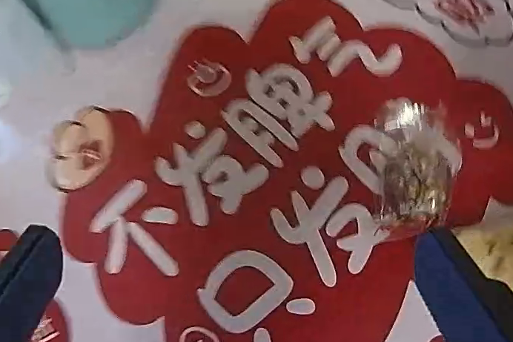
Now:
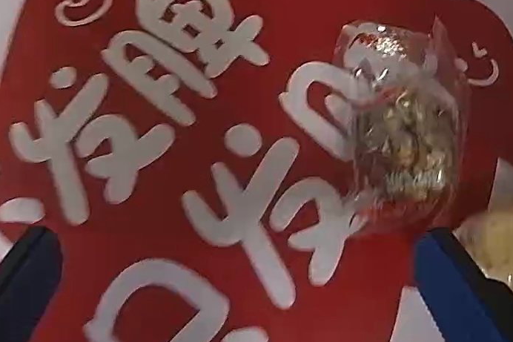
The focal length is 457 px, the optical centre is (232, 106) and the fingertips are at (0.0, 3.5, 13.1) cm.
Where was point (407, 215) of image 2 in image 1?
[413, 230]
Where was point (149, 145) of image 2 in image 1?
[251, 178]
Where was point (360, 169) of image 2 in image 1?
[385, 199]
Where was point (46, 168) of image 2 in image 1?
[180, 189]
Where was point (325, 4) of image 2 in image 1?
[376, 87]
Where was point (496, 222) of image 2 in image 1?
[467, 234]
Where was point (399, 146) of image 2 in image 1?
[409, 185]
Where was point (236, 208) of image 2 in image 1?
[304, 220]
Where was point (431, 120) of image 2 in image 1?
[432, 168]
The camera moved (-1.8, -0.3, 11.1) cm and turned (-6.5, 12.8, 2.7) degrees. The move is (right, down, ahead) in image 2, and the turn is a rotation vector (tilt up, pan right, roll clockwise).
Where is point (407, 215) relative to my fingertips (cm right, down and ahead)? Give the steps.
In image 1: (413, 230)
Lens distortion: too large to triangulate
Depth by eye: about 17.7 cm
Right of the camera: about 7.3 cm
Down from the camera: about 4.5 cm
Offset = (right, down, depth) - fingertips = (7.3, 4.5, 17.7) - (0.0, 3.5, 13.1) = (7.3, 1.0, 4.6) cm
Between the fingers? no
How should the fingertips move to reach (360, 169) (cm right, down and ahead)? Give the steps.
In image 1: (385, 199)
Lens distortion: too large to triangulate
Depth by eye: about 18.3 cm
Right of the camera: about 5.3 cm
Down from the camera: about 2.6 cm
Offset = (right, down, depth) - fingertips = (5.3, 2.6, 18.3) - (0.0, 3.5, 13.1) = (5.3, -0.9, 5.2) cm
Between the fingers? no
